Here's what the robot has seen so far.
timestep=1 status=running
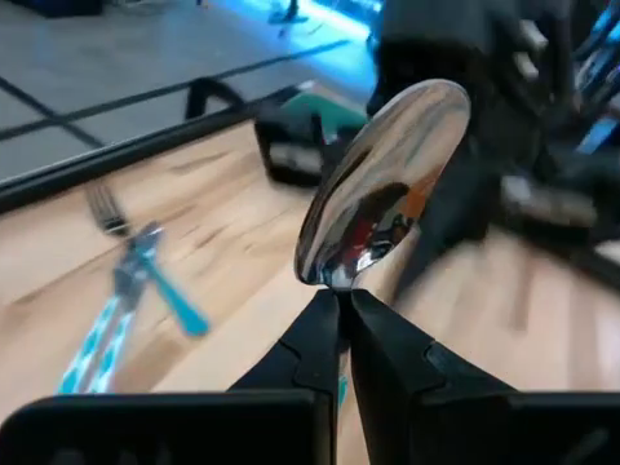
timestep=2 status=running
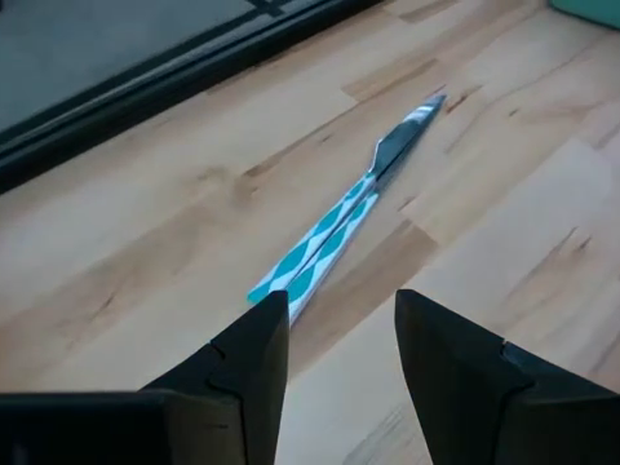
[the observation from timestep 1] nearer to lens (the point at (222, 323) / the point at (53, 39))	The point at (222, 323).
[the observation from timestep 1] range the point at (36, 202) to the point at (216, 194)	7.3in.
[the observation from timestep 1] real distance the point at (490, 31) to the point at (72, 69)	109.1in.
